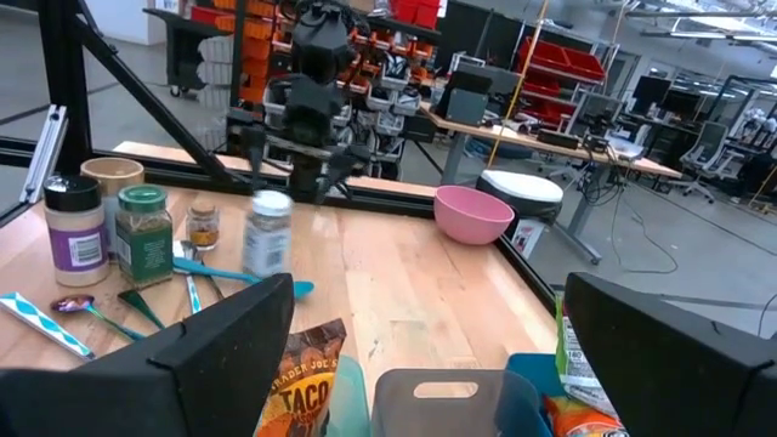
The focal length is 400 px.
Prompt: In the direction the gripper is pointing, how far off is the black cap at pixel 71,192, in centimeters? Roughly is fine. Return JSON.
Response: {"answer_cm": 26}

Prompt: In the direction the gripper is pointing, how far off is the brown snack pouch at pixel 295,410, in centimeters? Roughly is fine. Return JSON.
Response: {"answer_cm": 11}

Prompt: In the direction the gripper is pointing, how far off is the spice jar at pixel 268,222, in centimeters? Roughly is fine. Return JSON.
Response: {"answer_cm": 34}

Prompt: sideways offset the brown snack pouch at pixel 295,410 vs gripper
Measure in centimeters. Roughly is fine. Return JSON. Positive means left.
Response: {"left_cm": 8}

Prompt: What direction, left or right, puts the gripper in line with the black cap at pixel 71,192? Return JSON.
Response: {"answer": "left"}

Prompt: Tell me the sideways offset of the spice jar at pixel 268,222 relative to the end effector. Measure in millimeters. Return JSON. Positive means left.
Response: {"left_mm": 156}

